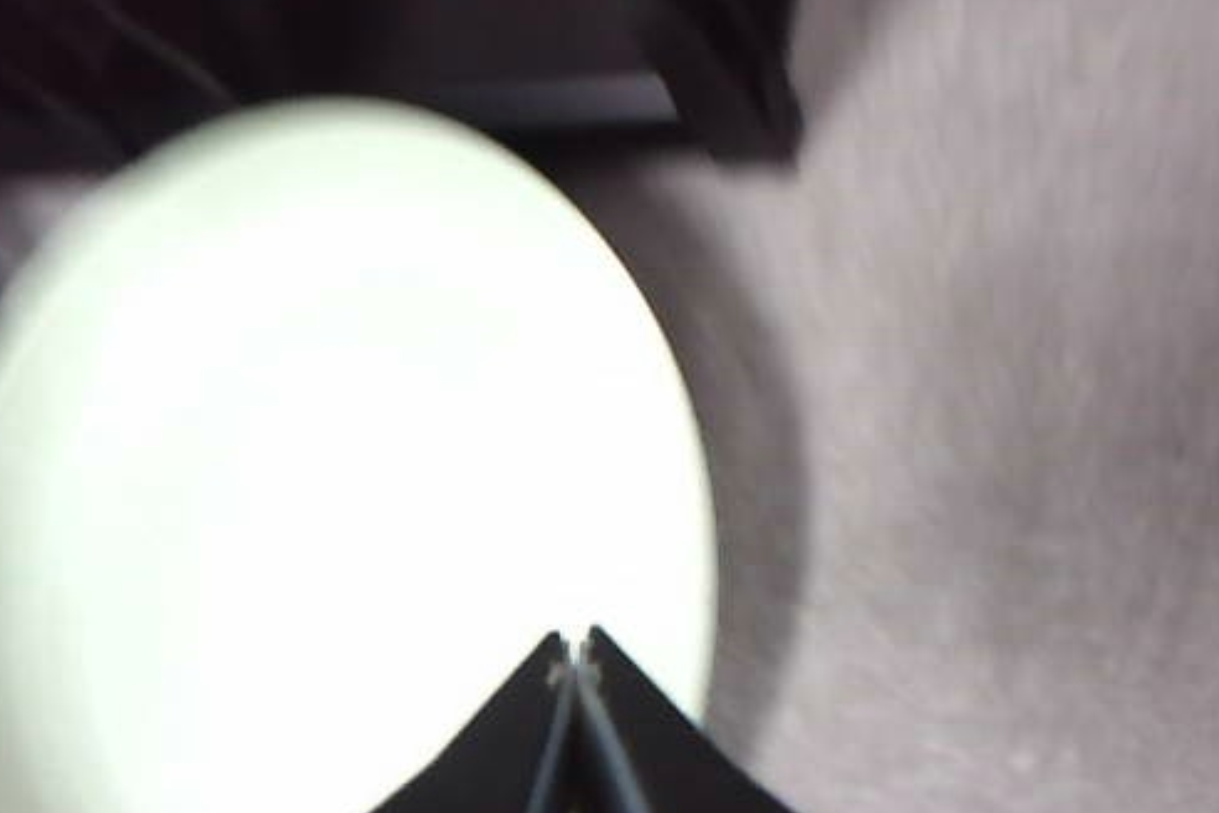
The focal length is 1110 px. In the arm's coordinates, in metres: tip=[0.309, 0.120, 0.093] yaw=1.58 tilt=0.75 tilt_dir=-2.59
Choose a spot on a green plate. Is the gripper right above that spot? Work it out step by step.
Green plate: pixel (313, 496)
Where the gripper would land: (769, 690)
Gap right in the picture ≈ -0.104 m
Gap up in the picture ≈ 0.043 m
Picture right, in the arm's axes = (cos(yaw), sin(yaw)) = (cos(1.58), sin(1.58)) = (-0.009, 1.000)
Picture up, in the arm's axes = (-sin(yaw), cos(yaw)) = (-1.000, -0.009)
Move = gap right × picture right + gap up × picture up = -0.104 × (-0.009, 1.000) + 0.043 × (-1.000, -0.009) = (-0.042, -0.104) m
New position = tip + move = (0.309, 0.120) + (-0.042, -0.104) = (0.267, 0.016) m
Distance to move = √((-0.042)² + (-0.104)²) = 0.112 m
Lined up (within 0.02 m)? 0.112 ≥ 0.02, so no
